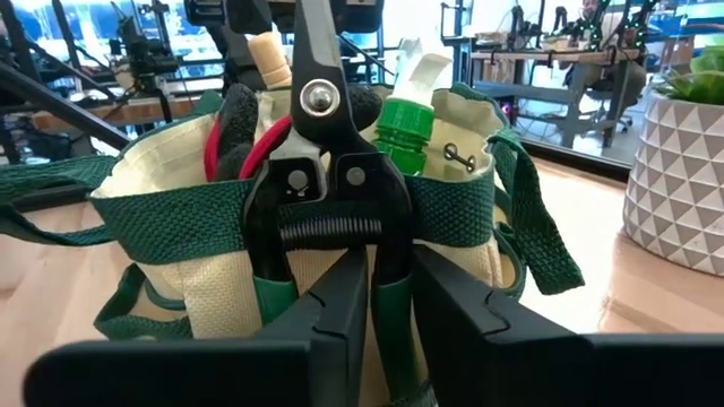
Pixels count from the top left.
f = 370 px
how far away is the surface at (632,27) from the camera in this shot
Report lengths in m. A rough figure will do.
Approx. 3.06 m
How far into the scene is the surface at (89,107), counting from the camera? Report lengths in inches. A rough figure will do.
Approx. 51 in
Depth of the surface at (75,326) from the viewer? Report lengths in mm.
Approx. 261 mm
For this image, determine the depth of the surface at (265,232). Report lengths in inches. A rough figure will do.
Approx. 4 in
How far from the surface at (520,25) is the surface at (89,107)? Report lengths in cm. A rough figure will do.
Approx. 374 cm
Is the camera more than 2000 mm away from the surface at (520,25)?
Yes
